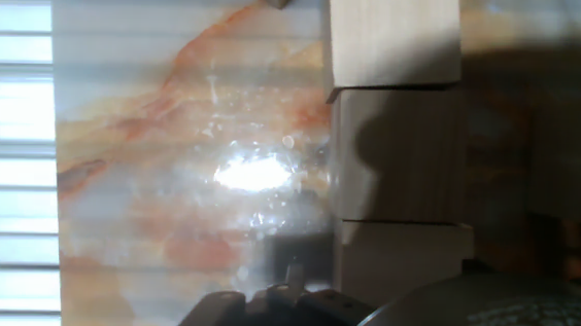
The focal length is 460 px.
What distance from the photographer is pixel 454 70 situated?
0.212 meters

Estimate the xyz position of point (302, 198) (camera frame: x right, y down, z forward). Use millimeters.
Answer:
(7, 21, 271)

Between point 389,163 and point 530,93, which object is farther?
point 530,93

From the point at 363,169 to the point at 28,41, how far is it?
0.208m

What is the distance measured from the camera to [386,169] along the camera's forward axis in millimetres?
212

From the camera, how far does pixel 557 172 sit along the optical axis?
0.238 metres

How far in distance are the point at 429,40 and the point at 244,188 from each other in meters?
0.129

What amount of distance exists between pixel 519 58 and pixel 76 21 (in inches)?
10.15

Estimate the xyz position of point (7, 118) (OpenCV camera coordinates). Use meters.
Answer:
(-0.163, -0.026, 0.275)

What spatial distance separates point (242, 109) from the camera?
0.271 m

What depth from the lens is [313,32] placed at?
0.889ft

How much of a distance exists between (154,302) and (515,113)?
0.776 ft

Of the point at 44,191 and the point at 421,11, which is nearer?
the point at 421,11

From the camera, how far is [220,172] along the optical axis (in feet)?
0.891

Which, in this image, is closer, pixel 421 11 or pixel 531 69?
pixel 421 11

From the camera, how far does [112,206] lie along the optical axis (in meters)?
0.272

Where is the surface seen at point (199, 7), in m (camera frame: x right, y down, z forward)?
(-0.053, -0.090, 0.272)

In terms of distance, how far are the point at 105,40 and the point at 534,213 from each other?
0.877 feet

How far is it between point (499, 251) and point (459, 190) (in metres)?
0.082

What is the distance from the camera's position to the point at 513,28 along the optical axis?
0.883 feet

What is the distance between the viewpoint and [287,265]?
10.66 inches
